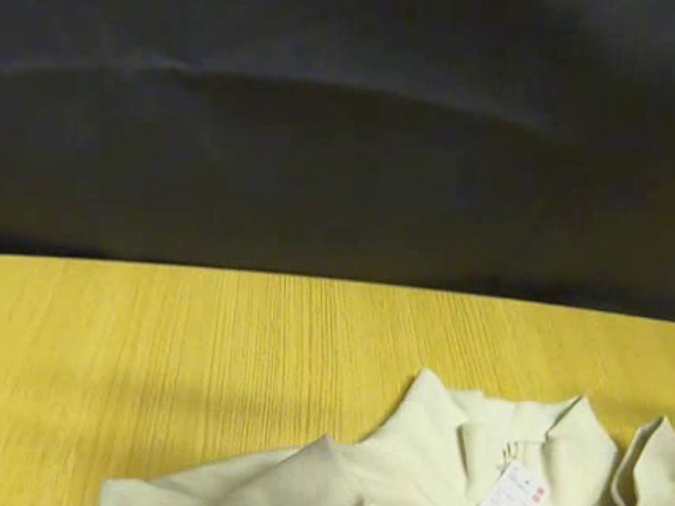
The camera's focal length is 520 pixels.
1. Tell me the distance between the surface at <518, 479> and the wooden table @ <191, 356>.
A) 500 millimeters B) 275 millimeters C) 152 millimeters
B
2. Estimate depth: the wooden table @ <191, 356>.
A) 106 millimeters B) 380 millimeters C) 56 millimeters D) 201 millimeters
B
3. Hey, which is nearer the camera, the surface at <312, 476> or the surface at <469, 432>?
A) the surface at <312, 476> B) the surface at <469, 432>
A
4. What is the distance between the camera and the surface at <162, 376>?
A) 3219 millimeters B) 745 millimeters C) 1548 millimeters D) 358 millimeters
D
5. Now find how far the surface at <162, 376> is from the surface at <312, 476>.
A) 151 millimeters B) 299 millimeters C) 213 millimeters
A
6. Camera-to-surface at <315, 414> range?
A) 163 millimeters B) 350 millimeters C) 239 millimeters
B
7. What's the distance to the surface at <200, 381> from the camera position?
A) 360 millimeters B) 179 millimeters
A
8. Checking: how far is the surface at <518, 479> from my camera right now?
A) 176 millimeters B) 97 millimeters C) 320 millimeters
C
